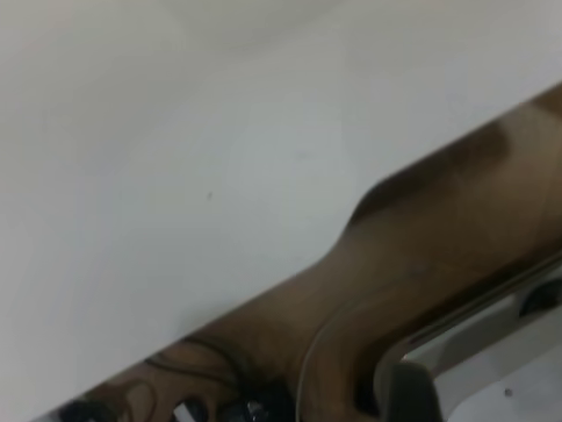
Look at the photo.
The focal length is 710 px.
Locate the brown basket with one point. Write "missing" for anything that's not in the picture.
missing
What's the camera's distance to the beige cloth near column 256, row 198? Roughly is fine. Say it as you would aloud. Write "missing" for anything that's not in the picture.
missing
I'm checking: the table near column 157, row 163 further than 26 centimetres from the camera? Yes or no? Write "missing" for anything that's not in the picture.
yes
